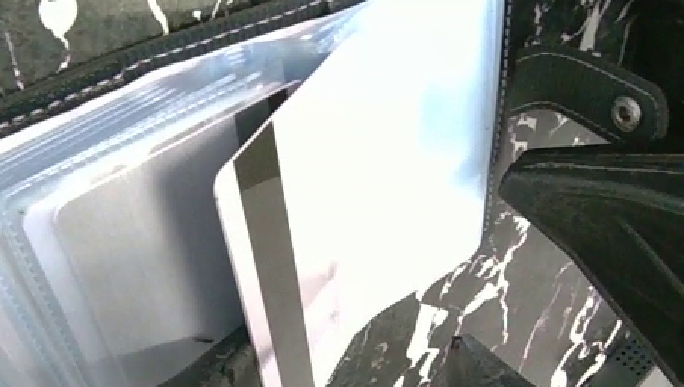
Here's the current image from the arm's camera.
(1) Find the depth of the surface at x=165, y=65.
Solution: 0.124 m
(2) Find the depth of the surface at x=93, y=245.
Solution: 0.115 m
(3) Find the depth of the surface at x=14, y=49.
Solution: 0.109 m
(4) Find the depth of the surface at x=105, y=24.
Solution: 0.116 m
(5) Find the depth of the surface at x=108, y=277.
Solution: 0.119 m
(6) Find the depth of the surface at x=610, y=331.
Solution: 0.377 m
